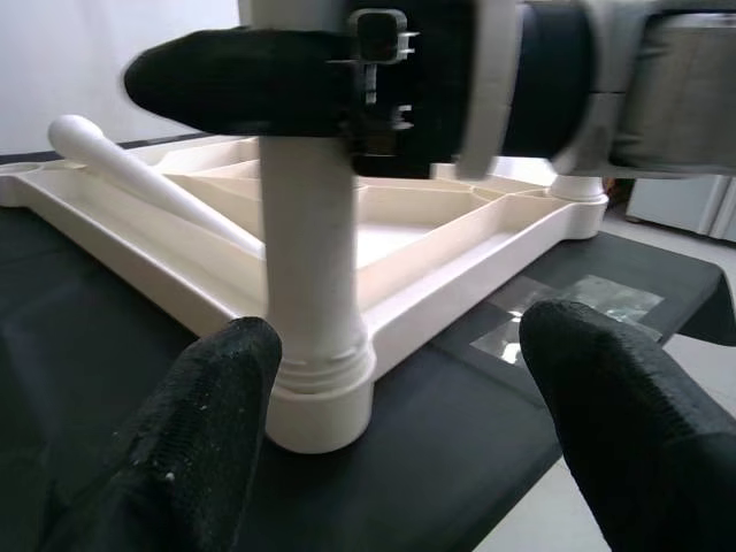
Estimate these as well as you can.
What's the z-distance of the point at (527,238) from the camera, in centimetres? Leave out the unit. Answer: 39.9
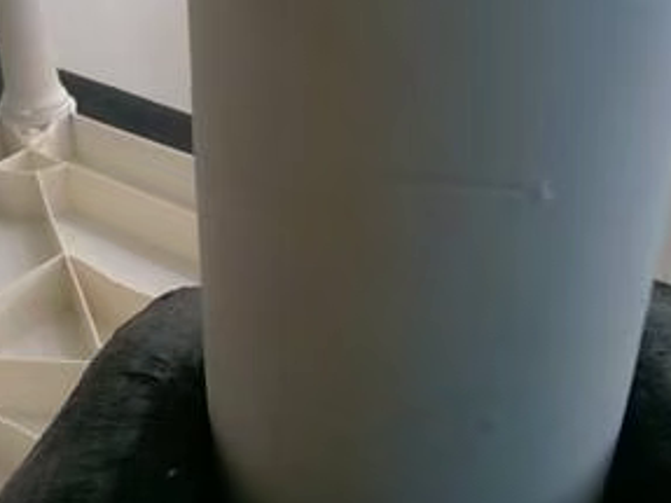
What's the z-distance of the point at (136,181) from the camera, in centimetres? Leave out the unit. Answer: 61.6
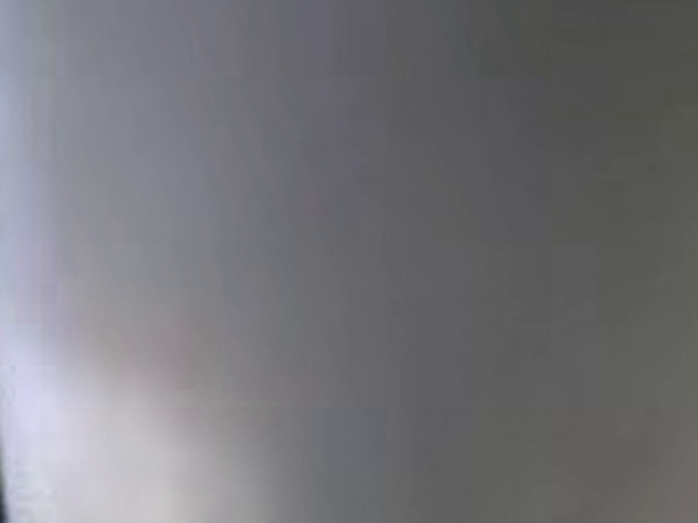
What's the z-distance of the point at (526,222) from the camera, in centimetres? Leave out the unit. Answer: 4.9
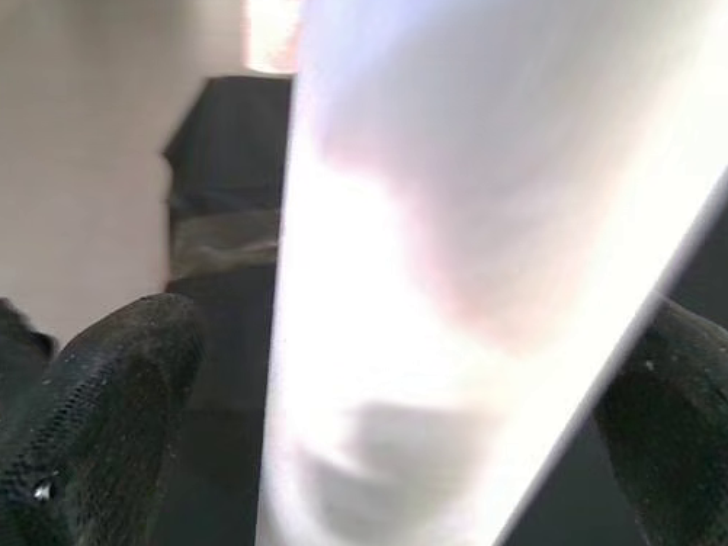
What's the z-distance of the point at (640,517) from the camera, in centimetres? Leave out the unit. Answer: 8.2
